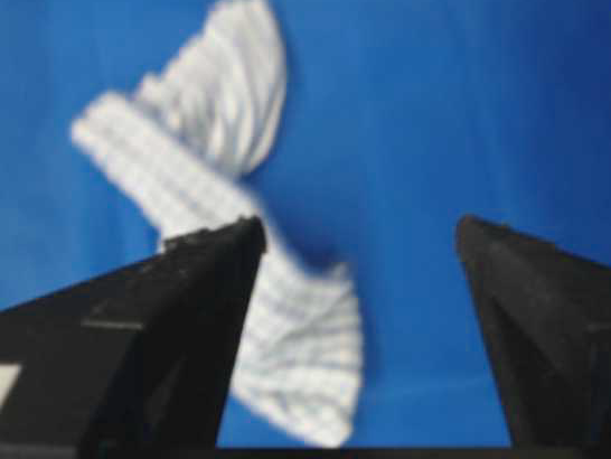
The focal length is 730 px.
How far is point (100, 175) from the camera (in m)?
0.496
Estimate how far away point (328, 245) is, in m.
0.510
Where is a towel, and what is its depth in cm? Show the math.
Position in the image: (175, 140)
Endpoints: (167, 65), (361, 372)
Size in pixels = √((361 - 167)² + (372 - 65)²) = 363 px
Actual size ≈ 25.6 cm
Distance from the camera = focal length · actual size / size in pixels = 730 · 25.6 / 363 = 51.5 cm
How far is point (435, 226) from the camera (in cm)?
52.7
